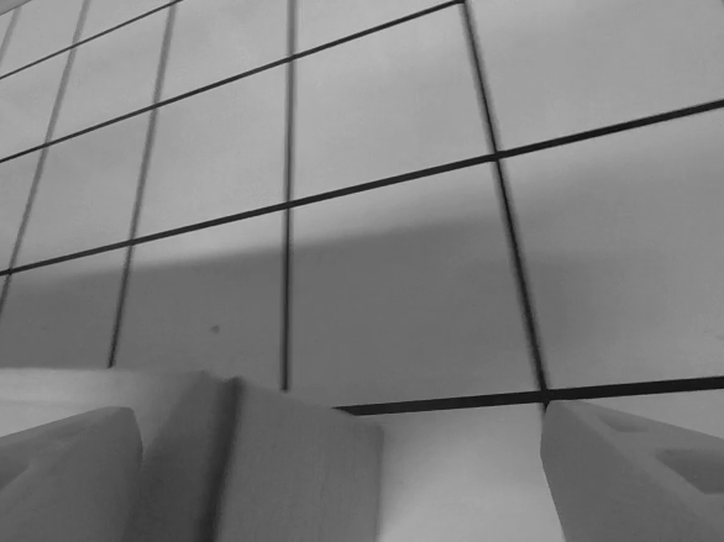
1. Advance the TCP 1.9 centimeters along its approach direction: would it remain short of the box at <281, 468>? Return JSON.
{"value": false}
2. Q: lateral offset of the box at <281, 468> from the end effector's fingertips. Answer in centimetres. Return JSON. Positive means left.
{"left_cm": 1.3}
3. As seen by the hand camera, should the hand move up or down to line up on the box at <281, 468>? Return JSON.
{"value": "down"}
